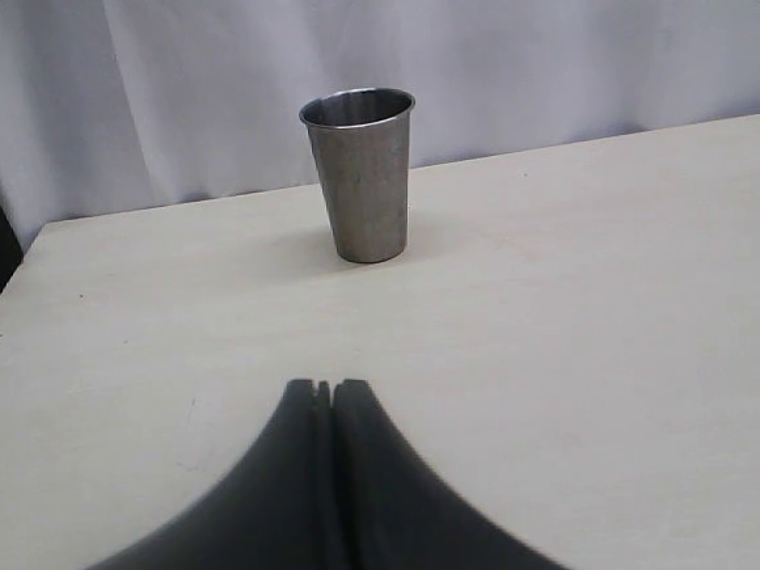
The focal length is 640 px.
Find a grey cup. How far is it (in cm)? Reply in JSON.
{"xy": [359, 127], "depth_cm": 45.7}
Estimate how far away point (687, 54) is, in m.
0.642
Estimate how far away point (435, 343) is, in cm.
43.1
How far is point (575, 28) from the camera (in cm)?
61.9
